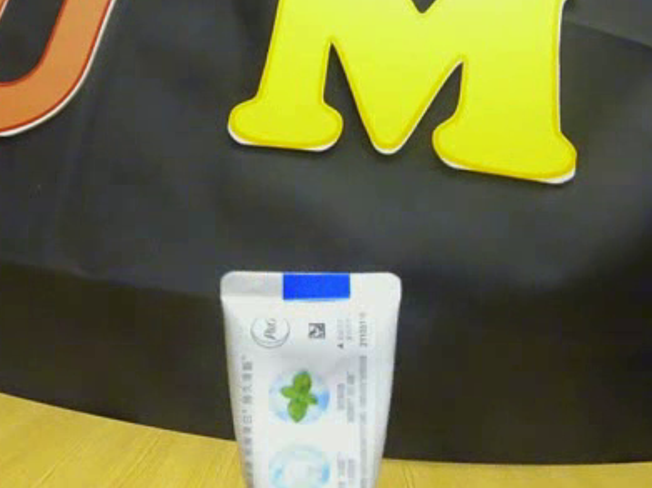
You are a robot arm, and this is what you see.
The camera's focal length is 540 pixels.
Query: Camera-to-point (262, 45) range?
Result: 51.6 cm
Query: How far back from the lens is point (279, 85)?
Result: 51.1 cm
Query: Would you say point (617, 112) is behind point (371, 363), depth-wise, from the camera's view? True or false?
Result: true
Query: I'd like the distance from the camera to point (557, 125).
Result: 49.8 cm
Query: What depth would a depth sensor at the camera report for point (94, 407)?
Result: 50.9 cm
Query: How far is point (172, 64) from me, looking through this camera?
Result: 51.4 cm
